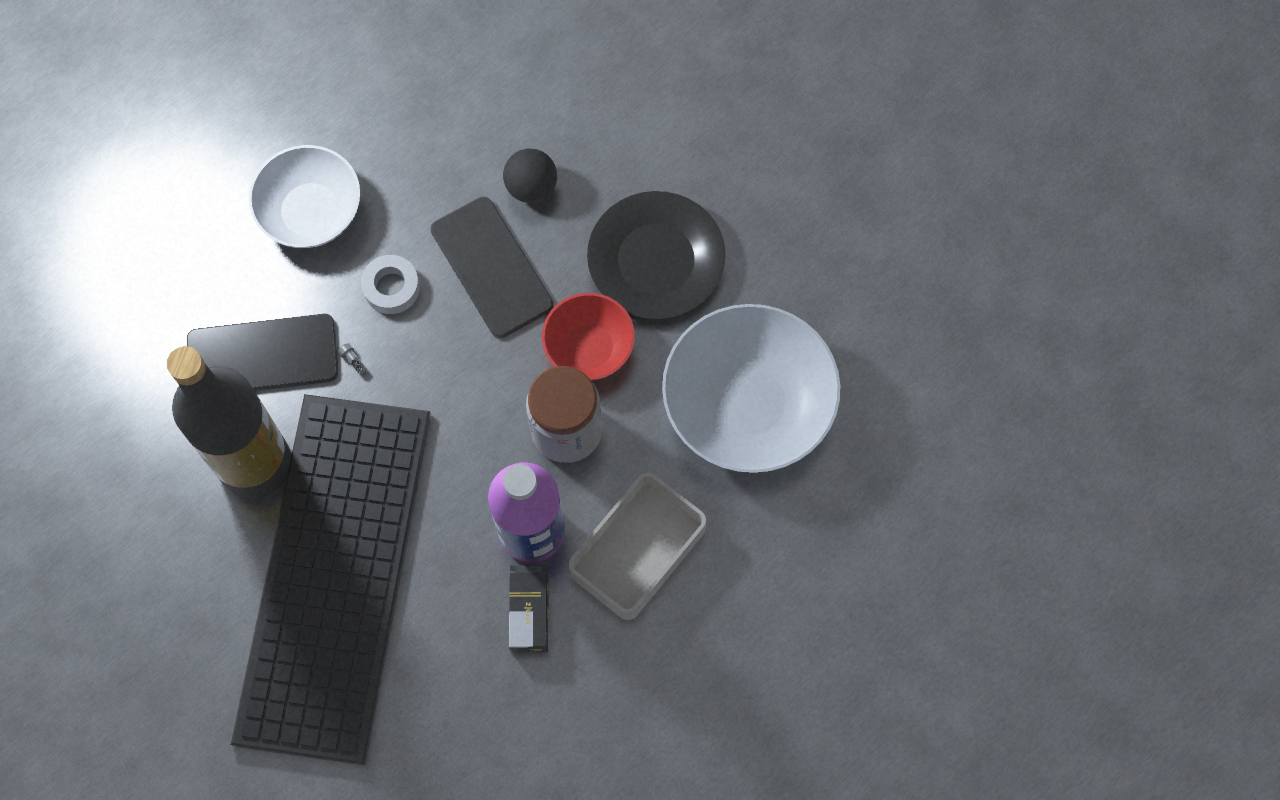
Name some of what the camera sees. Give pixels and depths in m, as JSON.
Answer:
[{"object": "bottle", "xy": [227, 425], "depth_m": 1.717}, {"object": "bolt", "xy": [351, 357], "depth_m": 1.938}]

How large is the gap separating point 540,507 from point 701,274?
13.82 inches

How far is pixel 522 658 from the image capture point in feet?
6.073

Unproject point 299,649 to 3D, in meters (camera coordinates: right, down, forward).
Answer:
(-0.330, 0.242, 1.839)

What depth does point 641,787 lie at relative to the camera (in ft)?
5.941

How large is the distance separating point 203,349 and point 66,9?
1.445 feet

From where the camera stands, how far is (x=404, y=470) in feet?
6.217

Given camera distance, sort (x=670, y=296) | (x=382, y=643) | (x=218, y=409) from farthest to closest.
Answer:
(x=670, y=296) → (x=382, y=643) → (x=218, y=409)

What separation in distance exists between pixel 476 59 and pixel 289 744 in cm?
75.8

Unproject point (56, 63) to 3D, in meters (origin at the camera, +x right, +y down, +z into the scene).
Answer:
(-0.635, -0.366, 2.062)

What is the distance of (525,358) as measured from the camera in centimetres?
195.0

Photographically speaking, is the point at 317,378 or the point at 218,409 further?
the point at 317,378

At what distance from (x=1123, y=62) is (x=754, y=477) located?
2.032 ft

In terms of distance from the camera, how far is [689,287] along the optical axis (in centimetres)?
196.4

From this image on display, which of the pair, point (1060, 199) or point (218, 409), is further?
point (1060, 199)

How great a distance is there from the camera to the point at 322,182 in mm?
2008

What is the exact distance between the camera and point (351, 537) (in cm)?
187.7

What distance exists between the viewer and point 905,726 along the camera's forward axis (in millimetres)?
1827
